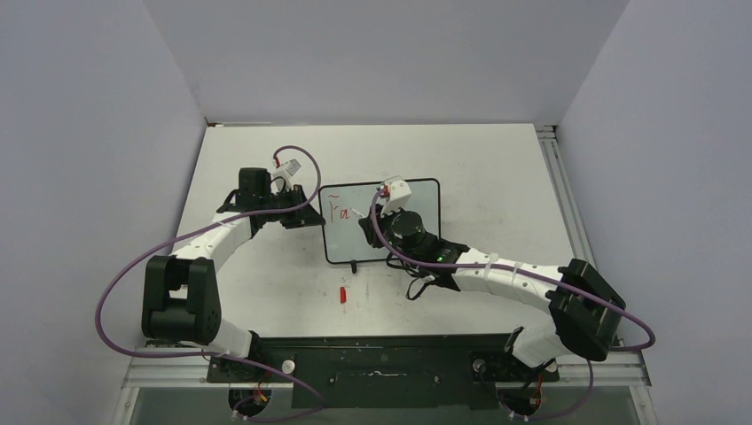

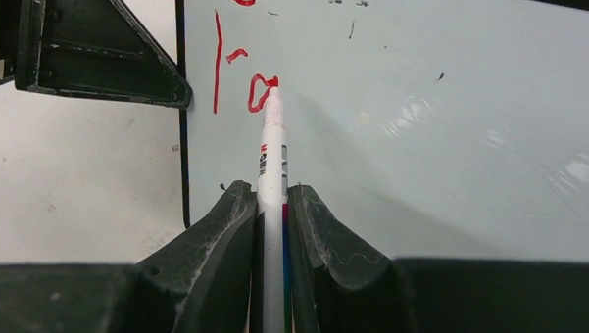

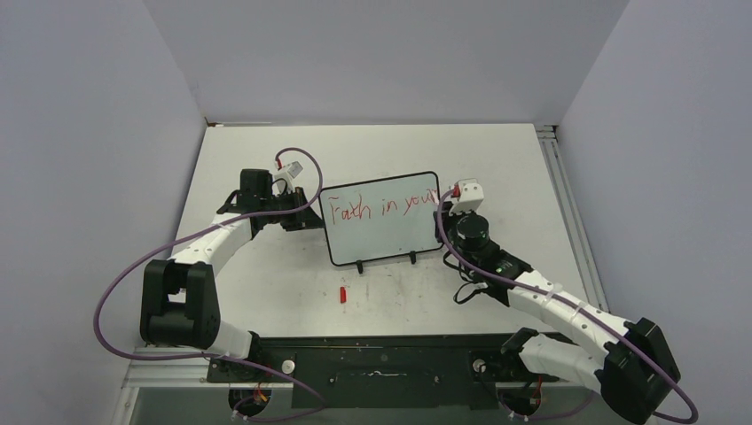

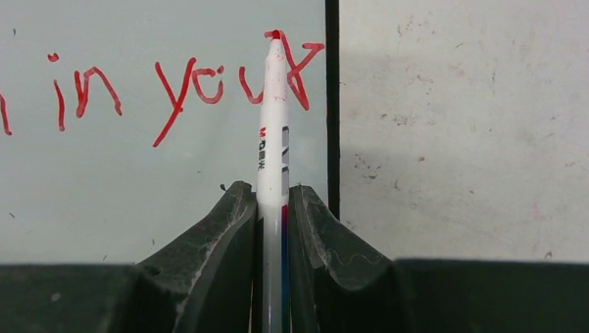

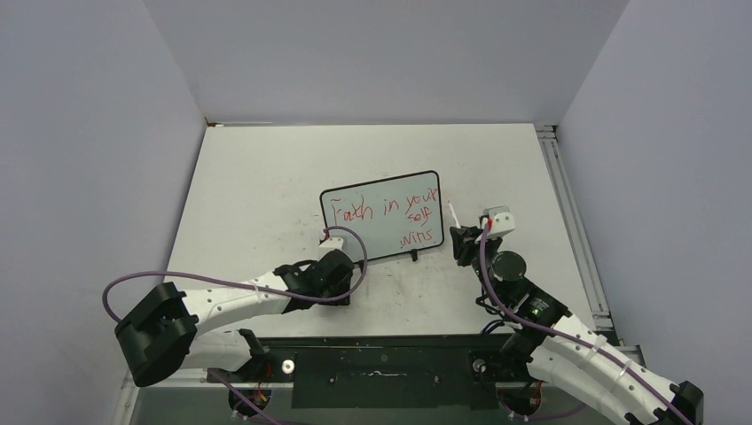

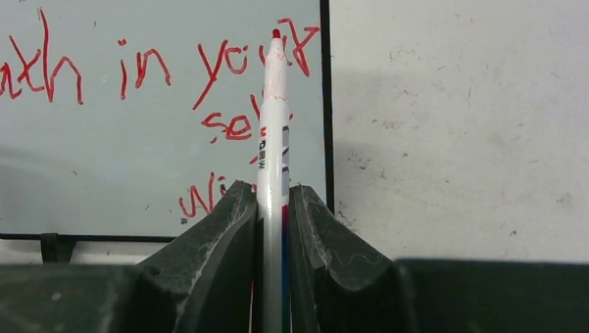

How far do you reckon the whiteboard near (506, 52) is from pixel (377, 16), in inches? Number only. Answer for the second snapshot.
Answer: 2.0
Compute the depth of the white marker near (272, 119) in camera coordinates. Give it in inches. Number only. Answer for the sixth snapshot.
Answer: 5.5
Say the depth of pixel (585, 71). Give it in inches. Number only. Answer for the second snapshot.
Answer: 5.7
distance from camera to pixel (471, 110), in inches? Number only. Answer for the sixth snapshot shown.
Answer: 16.1
